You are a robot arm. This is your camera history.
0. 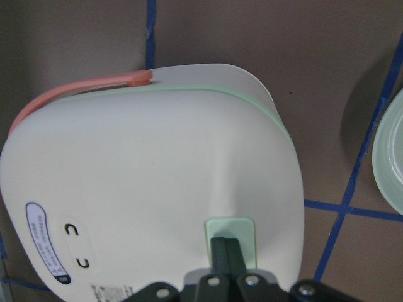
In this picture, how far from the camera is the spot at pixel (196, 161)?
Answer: 144 millimeters
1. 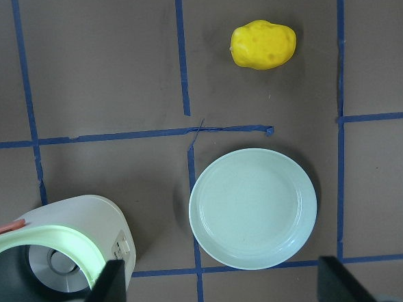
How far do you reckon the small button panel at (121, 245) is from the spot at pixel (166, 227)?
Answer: 106 millimeters
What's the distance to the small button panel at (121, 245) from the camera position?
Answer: 433 millimeters
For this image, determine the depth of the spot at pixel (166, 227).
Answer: 525 millimeters
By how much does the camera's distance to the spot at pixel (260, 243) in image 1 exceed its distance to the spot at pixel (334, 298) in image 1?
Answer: 389 millimeters
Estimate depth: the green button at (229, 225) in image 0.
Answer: 154 millimeters
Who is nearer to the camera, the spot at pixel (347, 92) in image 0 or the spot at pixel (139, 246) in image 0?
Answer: the spot at pixel (139, 246) in image 0
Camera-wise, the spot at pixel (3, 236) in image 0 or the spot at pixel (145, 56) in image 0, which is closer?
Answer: the spot at pixel (145, 56) in image 0
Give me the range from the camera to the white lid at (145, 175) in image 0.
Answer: 150 millimeters
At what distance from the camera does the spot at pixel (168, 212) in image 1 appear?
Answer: 521 millimeters
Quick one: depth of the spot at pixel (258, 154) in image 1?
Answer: 484 millimeters
